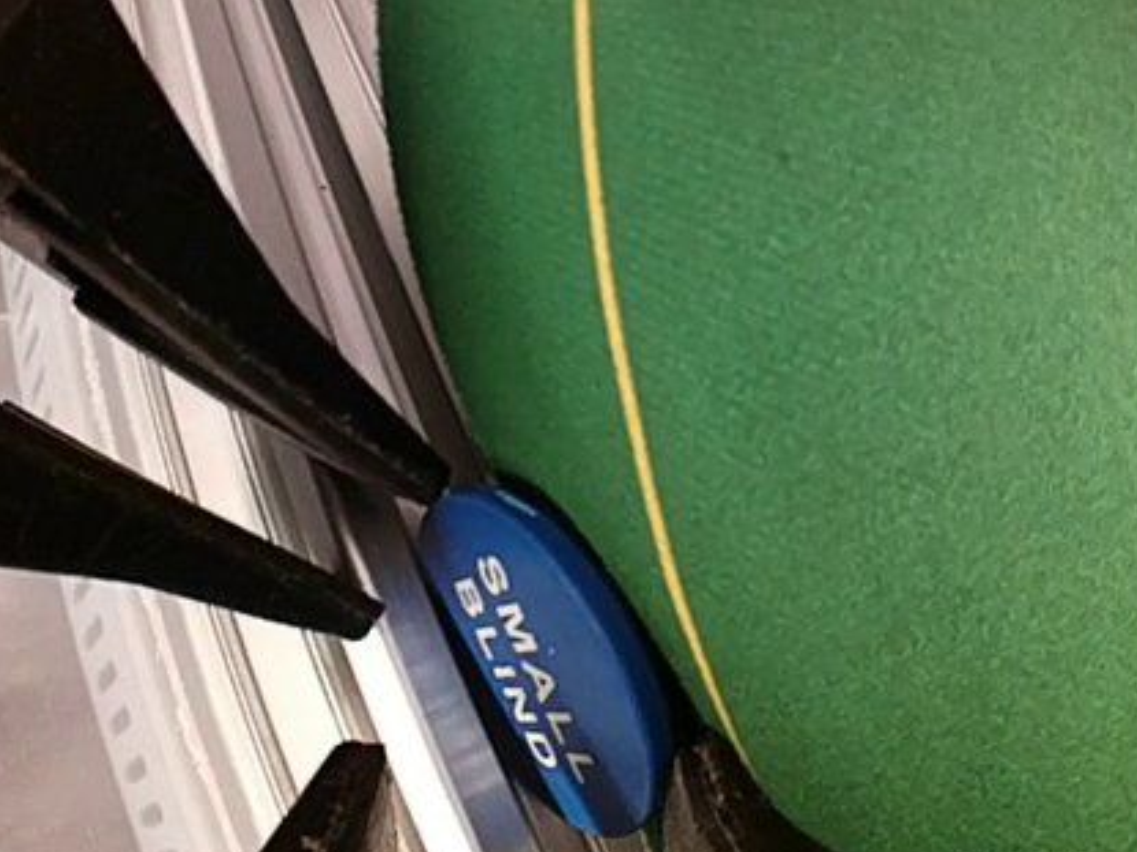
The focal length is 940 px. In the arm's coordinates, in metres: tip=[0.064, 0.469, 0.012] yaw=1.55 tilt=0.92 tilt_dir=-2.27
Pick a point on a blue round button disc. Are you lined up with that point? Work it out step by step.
Blue round button disc: at (554, 642)
Going straight down, the gripper lands at: (565, 759)
Gap right in the picture ≈ 0.002 m
Gap up in the picture ≈ 0.016 m
Picture right, in the arm's axes = (cos(yaw), sin(yaw)) = (cos(1.55), sin(1.55)) = (0.021, 1.000)
Picture up, in the arm's axes = (-sin(yaw), cos(yaw)) = (-1.000, 0.021)
Move = gap right * picture right + gap up * picture up = 0.002 * (0.021, 1.000) + 0.016 * (-1.000, 0.021) = (-0.016, 0.002) m
New position = tip + move = (0.064, 0.469) + (-0.016, 0.002) = (0.048, 0.471) m
Length of the move = sqrt((-0.016)^2 + 0.002^2) = 0.016 m
Lined up (within 0.02 m)? 0.016 < 0.02, so yes
